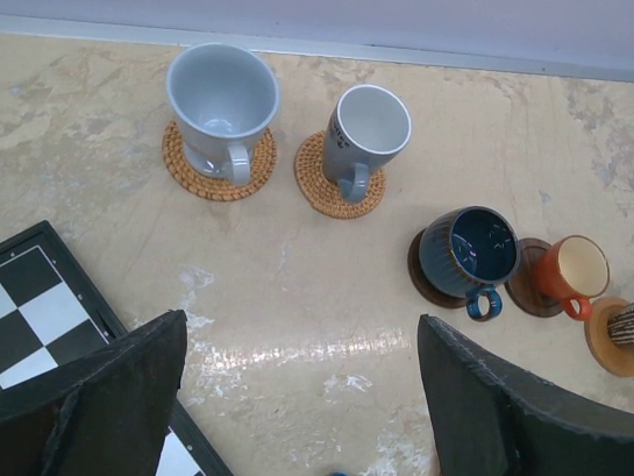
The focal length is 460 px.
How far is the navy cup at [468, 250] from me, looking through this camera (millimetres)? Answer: About 470 millimetres.
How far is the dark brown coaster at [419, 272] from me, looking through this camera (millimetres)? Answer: About 453 millimetres.
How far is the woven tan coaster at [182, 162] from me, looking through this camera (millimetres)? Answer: About 427 millimetres.
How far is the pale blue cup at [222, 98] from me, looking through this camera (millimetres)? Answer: About 399 millimetres.
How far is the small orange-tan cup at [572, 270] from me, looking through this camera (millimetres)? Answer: About 439 millimetres.
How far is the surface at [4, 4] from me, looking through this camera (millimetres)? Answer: About 439 millimetres.
